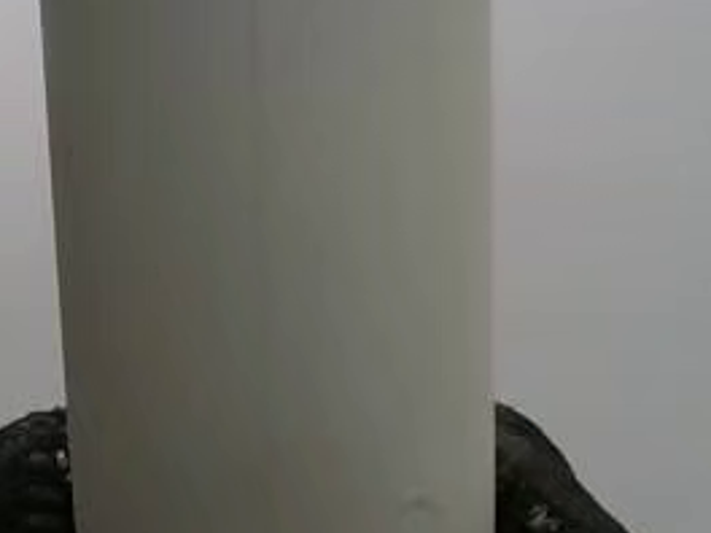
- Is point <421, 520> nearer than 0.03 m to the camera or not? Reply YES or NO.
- NO
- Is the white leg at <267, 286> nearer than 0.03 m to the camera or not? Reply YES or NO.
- NO
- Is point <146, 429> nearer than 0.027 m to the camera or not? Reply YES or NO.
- NO
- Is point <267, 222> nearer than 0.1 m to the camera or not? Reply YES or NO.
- YES
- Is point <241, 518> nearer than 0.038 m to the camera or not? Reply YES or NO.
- NO
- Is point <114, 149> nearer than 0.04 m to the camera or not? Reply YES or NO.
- NO
